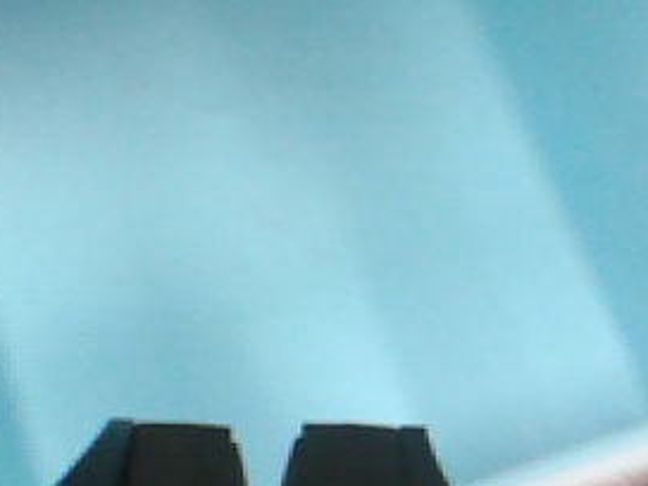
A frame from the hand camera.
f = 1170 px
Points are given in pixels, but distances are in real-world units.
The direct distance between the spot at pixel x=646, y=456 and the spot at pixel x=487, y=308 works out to 9.8 centimetres.
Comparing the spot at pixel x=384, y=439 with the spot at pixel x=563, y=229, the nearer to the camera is the spot at pixel x=384, y=439.
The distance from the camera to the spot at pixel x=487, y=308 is 37.6 centimetres.
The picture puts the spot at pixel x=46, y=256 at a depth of 34.6 centimetres.
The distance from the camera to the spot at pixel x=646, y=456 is 28.6 centimetres.
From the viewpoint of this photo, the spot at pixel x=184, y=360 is 34.3 centimetres away.
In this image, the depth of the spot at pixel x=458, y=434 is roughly 35.8 centimetres.
